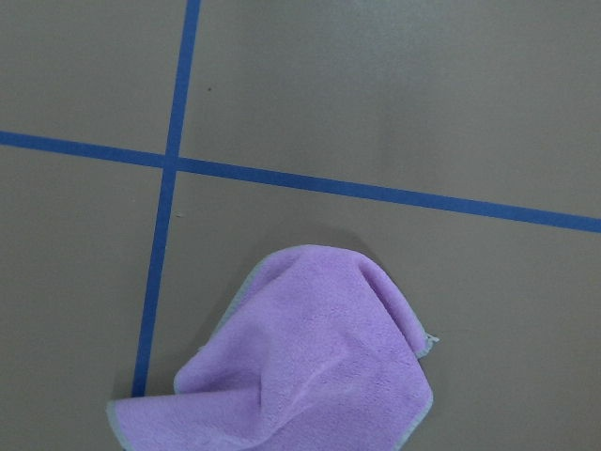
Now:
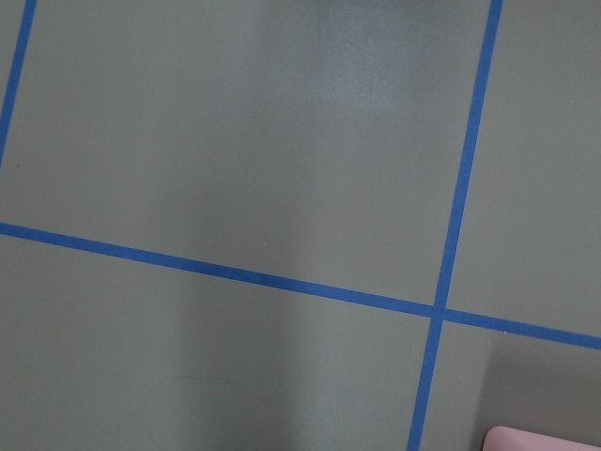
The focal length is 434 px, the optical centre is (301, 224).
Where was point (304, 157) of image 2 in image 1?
[562, 64]
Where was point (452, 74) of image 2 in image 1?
out of view
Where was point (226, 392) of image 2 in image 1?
[475, 344]
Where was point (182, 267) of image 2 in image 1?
[417, 202]
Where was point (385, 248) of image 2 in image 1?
out of view
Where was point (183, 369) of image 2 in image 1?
[424, 321]
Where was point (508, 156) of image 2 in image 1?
out of view
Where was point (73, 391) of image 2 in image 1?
hidden
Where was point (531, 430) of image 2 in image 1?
out of view
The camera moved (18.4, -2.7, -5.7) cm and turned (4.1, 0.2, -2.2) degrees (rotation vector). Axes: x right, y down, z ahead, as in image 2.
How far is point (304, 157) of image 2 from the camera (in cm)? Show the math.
In image 1: (562, 64)
Lens distortion: small
Without the rotation = (562, 64) rotated by (-4.1, -0.2, 2.2) degrees = (559, 108)
Disparity in x = 559 − 304 = 255 px
Pixels from centre = 559 − 301 = 258 px
Depth = (focal length × move right − pixels from centre × move ahead) ÷ disparity = (434 × 18.4 − 258 × (-5.7)) ÷ 255 = (7985.6 − (-1470.6)) ÷ 255 = 9456.2 ÷ 255 = 37.1 cm
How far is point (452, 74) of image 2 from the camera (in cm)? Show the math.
In image 1: out of view, so can't triangulate
Estimated depth ≈ 36.6 cm
